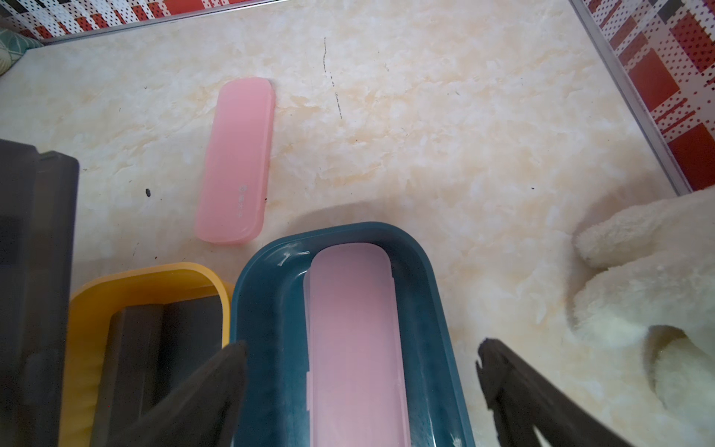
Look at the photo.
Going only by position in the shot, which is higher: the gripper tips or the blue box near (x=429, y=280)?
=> The blue box near (x=429, y=280)
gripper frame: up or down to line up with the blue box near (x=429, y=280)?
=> Down
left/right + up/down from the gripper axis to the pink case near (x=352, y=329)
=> Left 1.1 centimetres, then down 8.9 centimetres
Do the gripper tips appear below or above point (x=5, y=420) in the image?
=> Above
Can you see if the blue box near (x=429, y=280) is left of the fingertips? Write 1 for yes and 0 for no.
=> 0
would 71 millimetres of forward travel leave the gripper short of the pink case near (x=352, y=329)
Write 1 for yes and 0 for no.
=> 1
